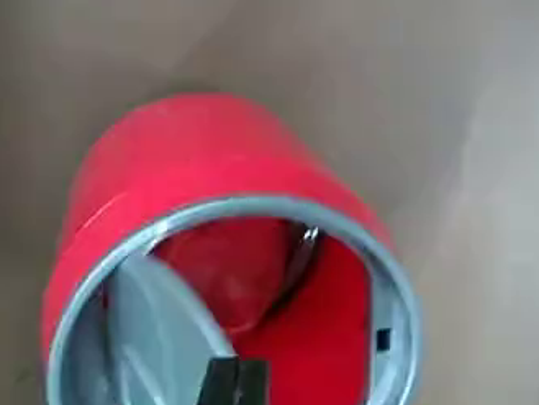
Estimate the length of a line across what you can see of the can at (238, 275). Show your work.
Physical size ≈ 15.4 cm
Edges: (51, 277), (405, 274)
Apparent size = √((405 - 51)² + (277 - 274)²) = 354 px
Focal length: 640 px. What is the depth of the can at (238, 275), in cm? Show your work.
Distance from the camera = focal length · physical size / apparent size = 640 · 15.4 / 354 = 27.8 cm
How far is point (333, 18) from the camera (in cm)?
44.9
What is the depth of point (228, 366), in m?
0.146
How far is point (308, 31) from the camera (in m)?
0.448
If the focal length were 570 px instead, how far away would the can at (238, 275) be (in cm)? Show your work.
Distance from the camera = focal length · physical size / apparent size = 570 · 15.4 / 354 = 24.8 cm
